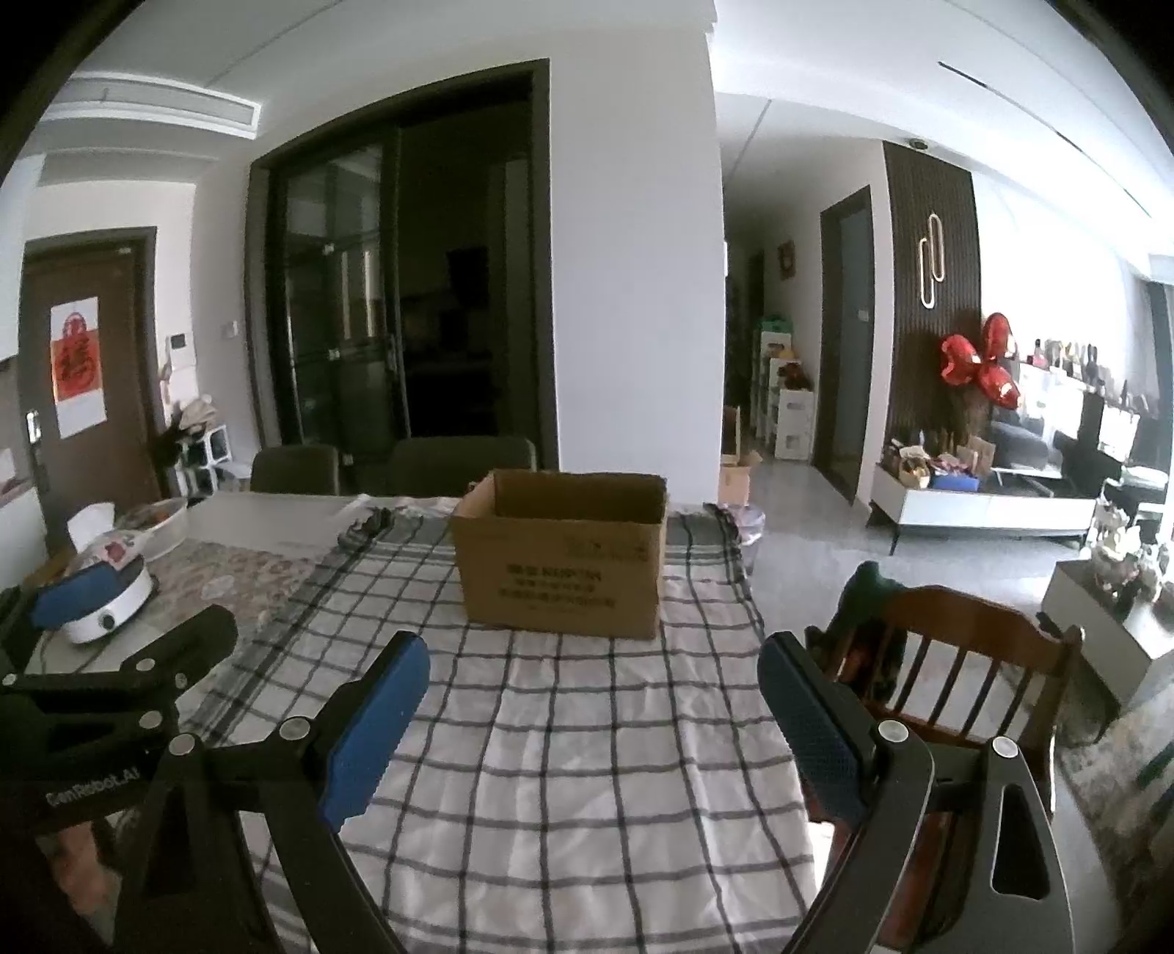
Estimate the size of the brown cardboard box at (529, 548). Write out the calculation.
Real size ~ 22.7 cm
Edge pixels: (454, 544), (662, 557)
Apparent size = sqrt((662 - 454)**2 + (557 - 544)**2) = 208 px
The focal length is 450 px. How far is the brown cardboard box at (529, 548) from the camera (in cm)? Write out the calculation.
Distance = focal length * real size / apparent size = 450 * 22.7 / 208 = 49.1 cm
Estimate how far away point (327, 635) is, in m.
0.497
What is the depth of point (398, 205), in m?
1.465
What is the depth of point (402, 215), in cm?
148.5
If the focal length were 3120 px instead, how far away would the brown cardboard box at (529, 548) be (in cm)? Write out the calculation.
Distance = focal length * real size / apparent size = 3120 * 22.7 / 208 = 340.5 cm
